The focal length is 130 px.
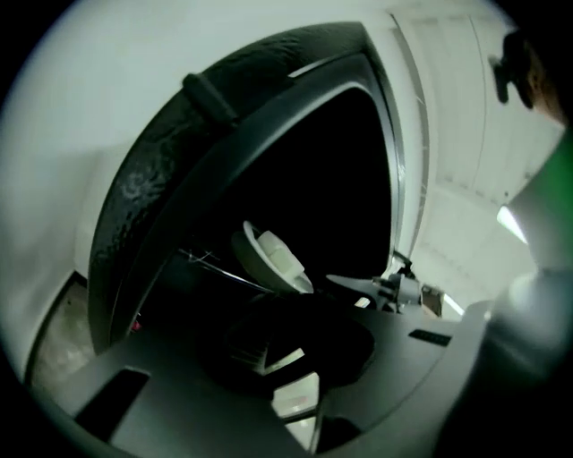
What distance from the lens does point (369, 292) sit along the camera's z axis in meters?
0.149

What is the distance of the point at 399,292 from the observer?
123 millimetres
